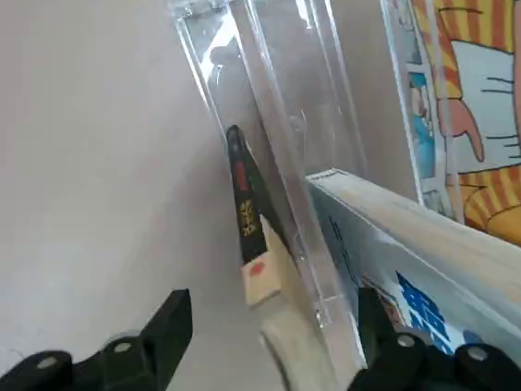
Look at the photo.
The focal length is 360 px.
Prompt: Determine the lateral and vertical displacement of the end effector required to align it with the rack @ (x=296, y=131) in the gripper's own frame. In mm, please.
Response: right: 7 mm, then up: 70 mm

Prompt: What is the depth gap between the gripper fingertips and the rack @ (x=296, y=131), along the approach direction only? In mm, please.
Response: about 177 mm

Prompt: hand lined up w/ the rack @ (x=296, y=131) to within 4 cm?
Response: no

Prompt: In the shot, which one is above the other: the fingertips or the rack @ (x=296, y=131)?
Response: the rack @ (x=296, y=131)

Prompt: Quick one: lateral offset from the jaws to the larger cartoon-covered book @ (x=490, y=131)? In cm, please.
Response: right: 7.5 cm

